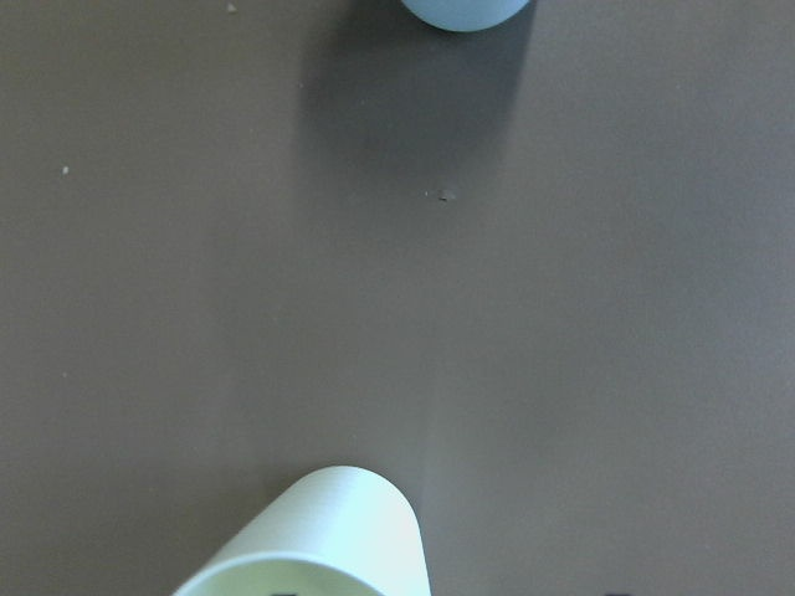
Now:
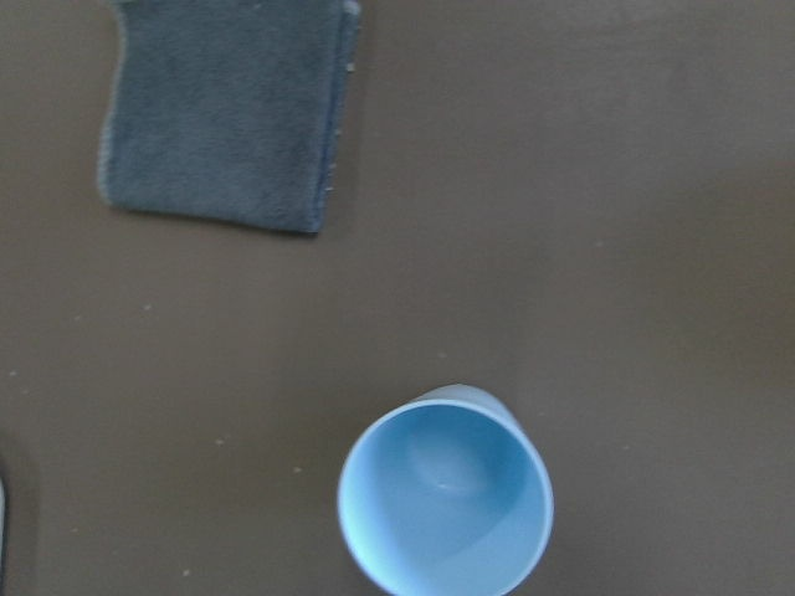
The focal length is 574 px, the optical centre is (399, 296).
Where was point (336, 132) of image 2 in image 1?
out of view
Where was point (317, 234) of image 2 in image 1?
out of view
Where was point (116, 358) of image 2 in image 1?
out of view
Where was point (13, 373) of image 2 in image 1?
out of view
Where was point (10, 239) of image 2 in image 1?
out of view
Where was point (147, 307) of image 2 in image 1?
out of view
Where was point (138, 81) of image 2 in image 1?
out of view
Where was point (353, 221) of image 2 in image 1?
out of view
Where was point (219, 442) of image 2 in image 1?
out of view
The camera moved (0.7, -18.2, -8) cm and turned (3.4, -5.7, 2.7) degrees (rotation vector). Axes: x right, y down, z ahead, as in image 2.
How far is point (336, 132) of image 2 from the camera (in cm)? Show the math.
Match in image 1: out of view, so can't triangulate
Depth ≈ 29.1 cm
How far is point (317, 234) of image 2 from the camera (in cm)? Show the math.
Match in image 1: out of view, so can't triangulate
Depth ≈ 29.7 cm
